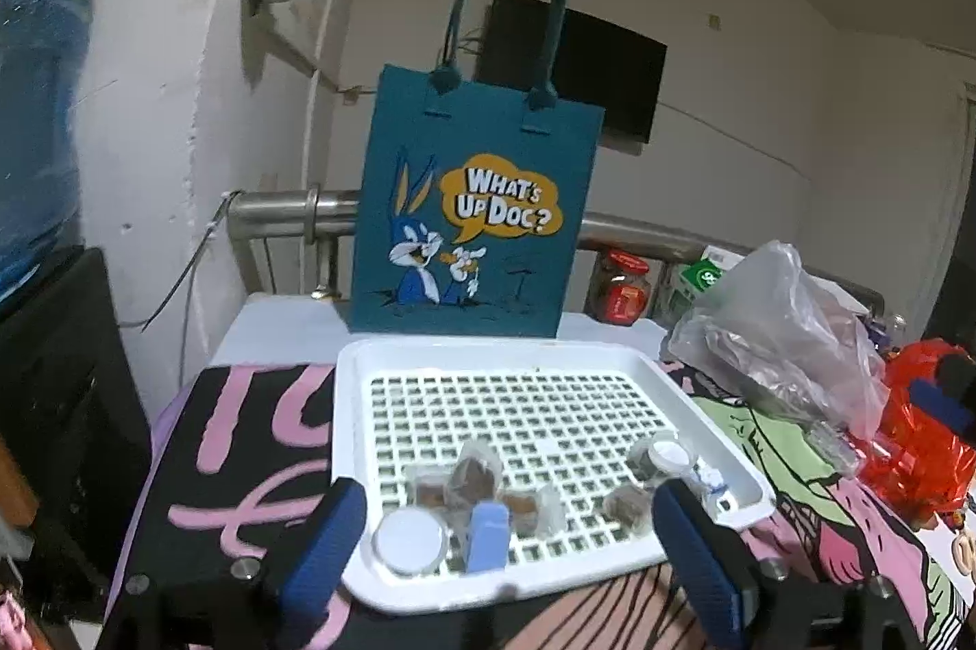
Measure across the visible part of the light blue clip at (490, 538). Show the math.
Physical size ≈ 2.2 cm
Endpoints: (467, 536), (510, 540)
Size in the image = √((510 - 467)² + (540 - 536)²) = 43 px
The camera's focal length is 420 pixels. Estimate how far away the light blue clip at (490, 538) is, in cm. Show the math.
Distance from the camera = focal length × physical size / size in the image = 420 × 2.2 / 43 = 21.5 cm
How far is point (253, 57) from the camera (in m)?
0.352
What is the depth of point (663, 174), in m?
1.692
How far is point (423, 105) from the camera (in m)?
0.364
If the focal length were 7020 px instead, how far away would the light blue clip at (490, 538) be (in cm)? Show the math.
Distance from the camera = focal length × physical size / size in the image = 7020 × 2.2 / 43 = 359.2 cm
